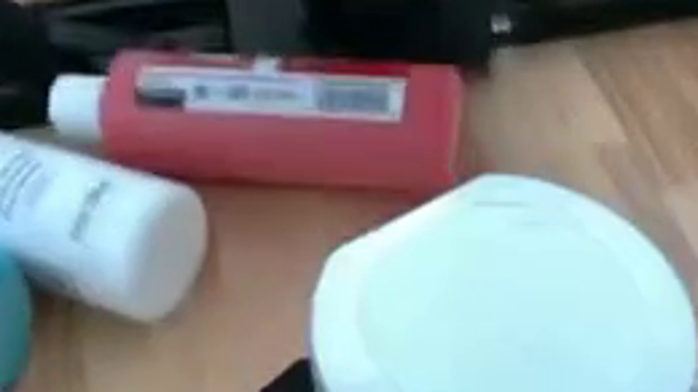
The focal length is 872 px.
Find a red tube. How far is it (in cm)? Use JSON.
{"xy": [277, 119], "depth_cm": 32.5}
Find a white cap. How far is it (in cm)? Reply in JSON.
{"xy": [500, 344], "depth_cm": 6.7}
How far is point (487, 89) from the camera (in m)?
0.393
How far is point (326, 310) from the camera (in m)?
0.071
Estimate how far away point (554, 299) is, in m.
0.070
